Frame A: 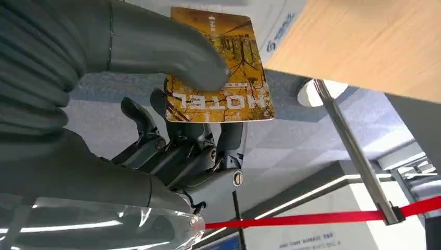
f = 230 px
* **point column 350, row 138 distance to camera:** 106.1 cm
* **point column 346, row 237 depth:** 175.1 cm
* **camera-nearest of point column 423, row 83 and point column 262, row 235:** Point column 423, row 83
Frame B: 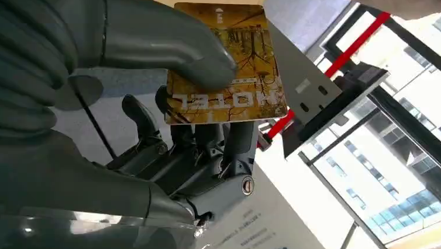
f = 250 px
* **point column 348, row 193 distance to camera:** 333.4 cm
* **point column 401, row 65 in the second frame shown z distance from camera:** 284.3 cm
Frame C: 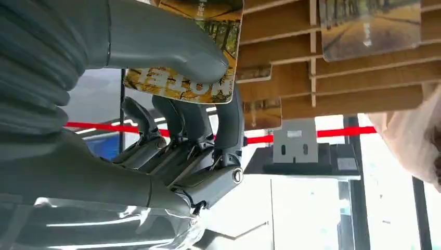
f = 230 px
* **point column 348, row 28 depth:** 12.7 cm
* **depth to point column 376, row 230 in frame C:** 281.4 cm
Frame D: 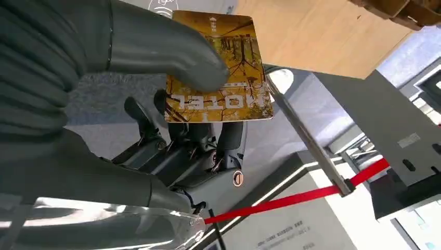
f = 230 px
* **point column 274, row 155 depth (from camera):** 198.8 cm
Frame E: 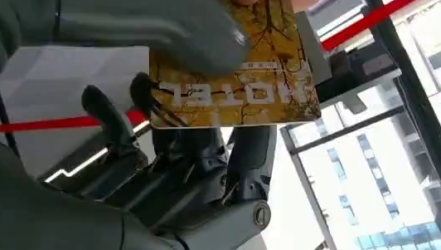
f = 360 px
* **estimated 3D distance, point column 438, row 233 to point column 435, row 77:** 137.4 cm
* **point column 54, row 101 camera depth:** 312.9 cm
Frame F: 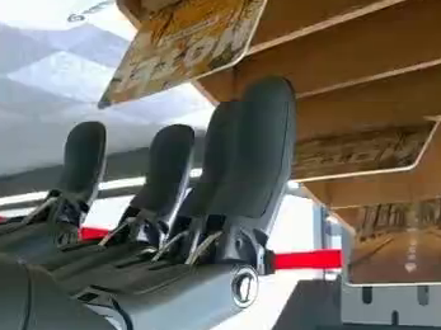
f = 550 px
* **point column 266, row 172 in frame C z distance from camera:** 108.5 cm
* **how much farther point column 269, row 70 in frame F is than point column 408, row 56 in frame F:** 3.3 cm
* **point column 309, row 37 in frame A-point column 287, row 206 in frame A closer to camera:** Point column 309, row 37 in frame A
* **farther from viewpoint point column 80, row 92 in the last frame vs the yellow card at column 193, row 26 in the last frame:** Point column 80, row 92 in the last frame
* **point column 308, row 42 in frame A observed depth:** 21.9 cm
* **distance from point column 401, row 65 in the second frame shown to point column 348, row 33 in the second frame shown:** 81.6 cm
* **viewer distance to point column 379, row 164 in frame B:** 311.2 cm
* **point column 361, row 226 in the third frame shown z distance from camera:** 284.7 cm
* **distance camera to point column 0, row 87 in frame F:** 277.3 cm
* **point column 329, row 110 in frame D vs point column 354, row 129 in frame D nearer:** Point column 329, row 110 in frame D
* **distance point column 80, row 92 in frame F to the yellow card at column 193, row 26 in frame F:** 279.5 cm
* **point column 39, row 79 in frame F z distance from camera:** 266.1 cm
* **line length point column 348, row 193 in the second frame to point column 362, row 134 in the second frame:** 82.3 cm
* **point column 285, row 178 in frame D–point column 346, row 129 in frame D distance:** 84.0 cm
